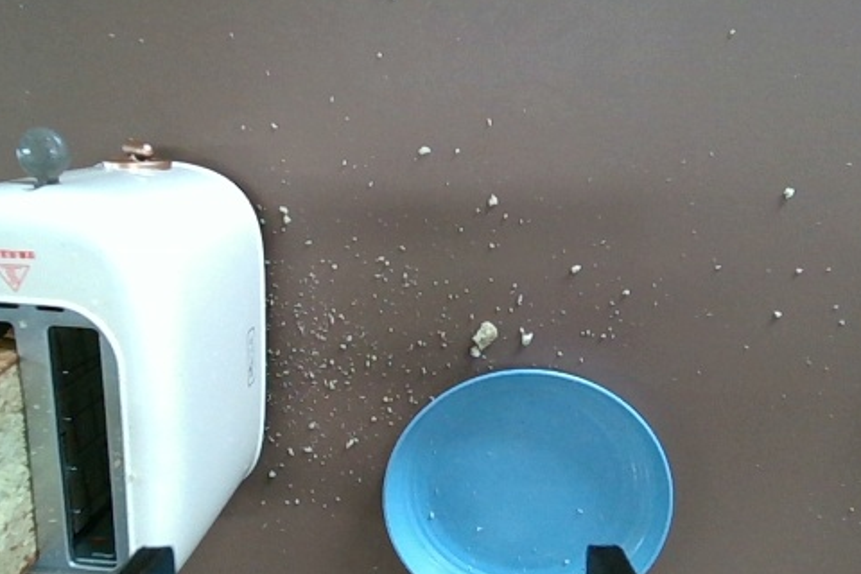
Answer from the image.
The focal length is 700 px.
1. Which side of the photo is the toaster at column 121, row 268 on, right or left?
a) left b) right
a)
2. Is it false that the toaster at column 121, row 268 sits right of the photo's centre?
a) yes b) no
a)
